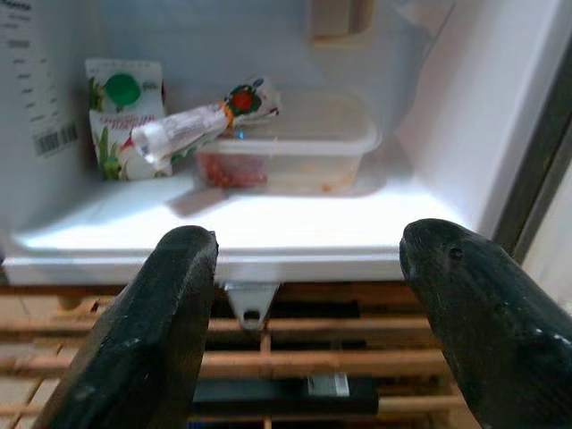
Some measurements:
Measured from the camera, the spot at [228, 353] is 251 millimetres away.
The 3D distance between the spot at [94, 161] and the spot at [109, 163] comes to 27 millimetres.
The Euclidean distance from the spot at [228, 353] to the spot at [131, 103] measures 243 millimetres.
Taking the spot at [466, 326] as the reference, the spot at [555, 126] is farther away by 146 millimetres.
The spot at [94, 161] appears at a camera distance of 362 millimetres.
